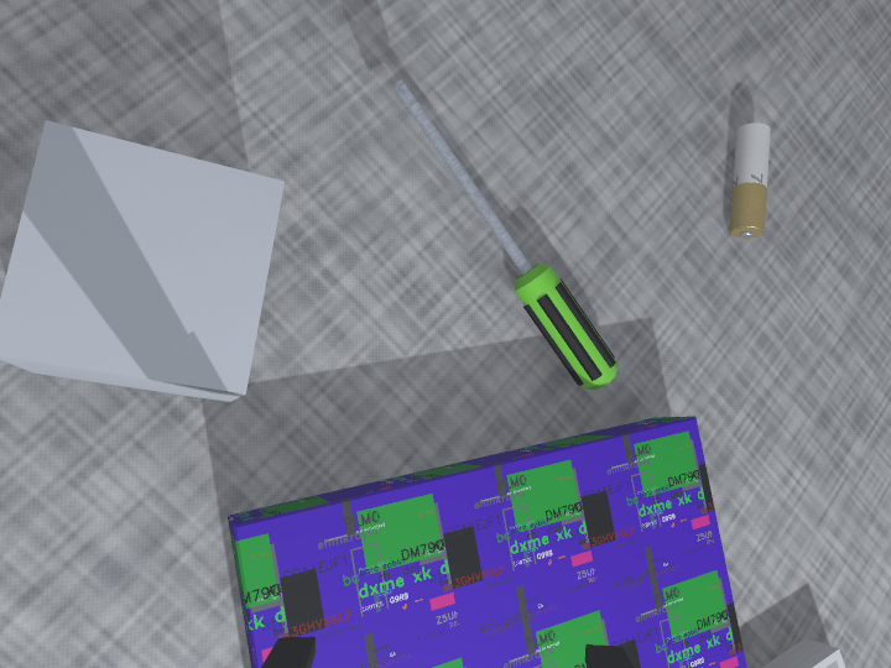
In the gripper's camera frame, the direction toward the point at <379, 419> is up.
In the gripper's camera frame, the direction toward the battery is up.
In the gripper's camera frame, the direction toward the screwdriver is up.
In the gripper's camera frame, the direction toward the block near <137, 267> is up.
The box near <503, 560> lies ahead of the gripper tips, along the gripper axis, by 7.3 cm.
